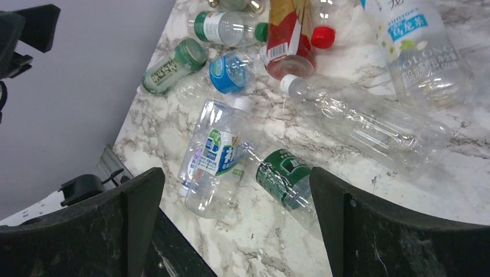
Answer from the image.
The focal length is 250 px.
1. Find which of the blue label seen at (220, 77) and the green label seen at (283, 169) is closer to the robot's fingertips.
the green label
